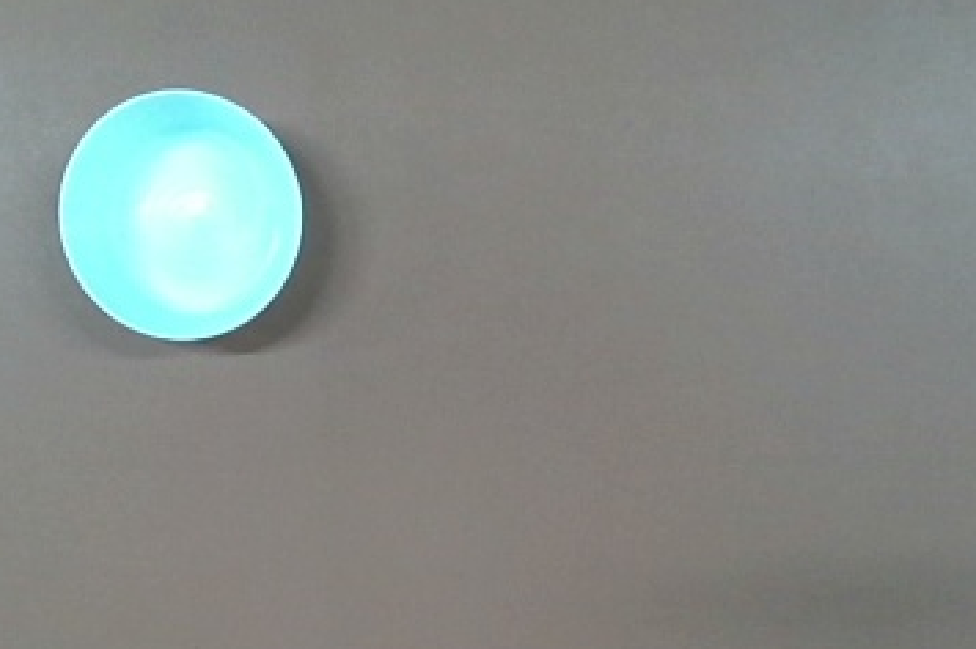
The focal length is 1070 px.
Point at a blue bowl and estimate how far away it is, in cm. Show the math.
Pixel: (180, 188)
Edges: (180, 89), (180, 339)
Apparent size = 339 − 89 = 250 px
True size ≈ 12.2 cm
Distance = focal length × true size / apparent size = 1070 × 12.2 / 250 = 52.2 cm
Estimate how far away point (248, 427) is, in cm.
57.1
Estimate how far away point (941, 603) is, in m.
0.570
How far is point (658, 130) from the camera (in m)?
0.540
